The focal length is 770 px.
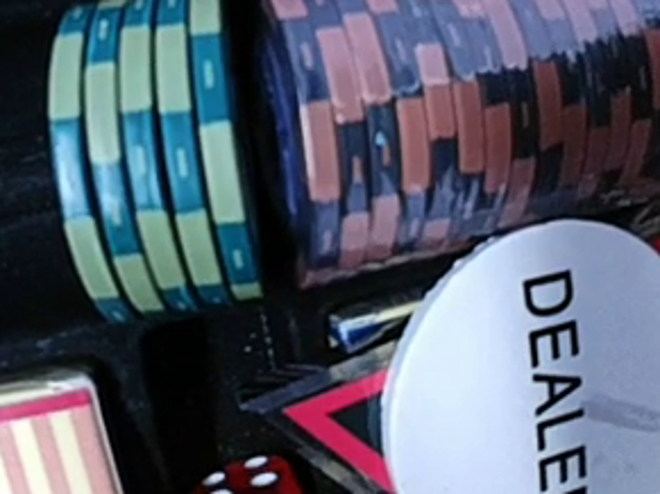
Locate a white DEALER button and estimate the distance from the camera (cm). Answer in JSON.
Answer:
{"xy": [550, 399], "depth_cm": 9.3}

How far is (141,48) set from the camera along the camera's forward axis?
2.96 inches

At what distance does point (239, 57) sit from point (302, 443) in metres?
0.04

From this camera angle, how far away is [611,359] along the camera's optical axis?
9.5 centimetres

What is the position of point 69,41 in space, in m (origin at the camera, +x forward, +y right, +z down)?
(0.075, -0.027, -0.021)

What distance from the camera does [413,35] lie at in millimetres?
81

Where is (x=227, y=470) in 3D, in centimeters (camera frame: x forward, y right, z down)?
(11.3, -1.5, 3.4)

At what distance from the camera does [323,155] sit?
0.257 ft

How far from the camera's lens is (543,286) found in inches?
3.61

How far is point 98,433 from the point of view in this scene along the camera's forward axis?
93mm

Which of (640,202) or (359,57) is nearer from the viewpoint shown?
(359,57)

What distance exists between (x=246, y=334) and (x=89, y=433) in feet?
0.10

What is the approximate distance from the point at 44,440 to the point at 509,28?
76mm

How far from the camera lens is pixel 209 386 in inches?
4.60

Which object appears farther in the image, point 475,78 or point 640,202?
point 640,202

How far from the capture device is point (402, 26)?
81mm

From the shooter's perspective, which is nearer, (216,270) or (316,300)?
(216,270)

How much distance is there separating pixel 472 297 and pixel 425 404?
1.4 cm
